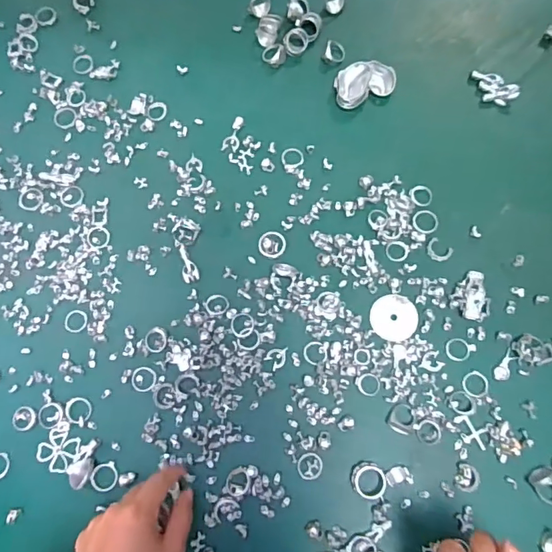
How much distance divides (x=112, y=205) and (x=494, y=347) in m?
0.389

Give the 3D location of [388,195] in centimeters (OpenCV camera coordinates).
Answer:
(11.2, -8.1, 49.0)

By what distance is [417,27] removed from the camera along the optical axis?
55.5 centimetres

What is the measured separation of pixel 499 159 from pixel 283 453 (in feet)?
1.186

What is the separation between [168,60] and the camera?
53.6 centimetres

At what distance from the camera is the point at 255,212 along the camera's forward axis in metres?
0.487

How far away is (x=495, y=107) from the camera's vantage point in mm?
521

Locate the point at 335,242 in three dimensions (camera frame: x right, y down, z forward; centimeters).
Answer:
(5.8, -3.3, 47.7)

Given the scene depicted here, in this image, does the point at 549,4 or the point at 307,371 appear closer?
the point at 307,371

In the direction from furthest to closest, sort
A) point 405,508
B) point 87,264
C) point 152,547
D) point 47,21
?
point 47,21, point 87,264, point 405,508, point 152,547

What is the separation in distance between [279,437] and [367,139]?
30.7 centimetres

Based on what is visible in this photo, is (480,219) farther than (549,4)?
No

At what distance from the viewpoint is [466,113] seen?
1.706ft

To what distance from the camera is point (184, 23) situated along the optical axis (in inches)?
21.68

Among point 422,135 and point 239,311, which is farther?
point 422,135

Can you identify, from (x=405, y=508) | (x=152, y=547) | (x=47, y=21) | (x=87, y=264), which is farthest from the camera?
(x=47, y=21)

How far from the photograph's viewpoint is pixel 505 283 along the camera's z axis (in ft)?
1.538

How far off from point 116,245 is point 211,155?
0.433 feet

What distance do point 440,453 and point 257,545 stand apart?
17.1cm

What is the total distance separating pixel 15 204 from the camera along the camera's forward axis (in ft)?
1.599

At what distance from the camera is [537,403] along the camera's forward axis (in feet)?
1.436

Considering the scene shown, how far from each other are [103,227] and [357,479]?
1.084 ft

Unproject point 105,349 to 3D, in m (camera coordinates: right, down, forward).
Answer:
(-0.157, 0.068, 0.451)
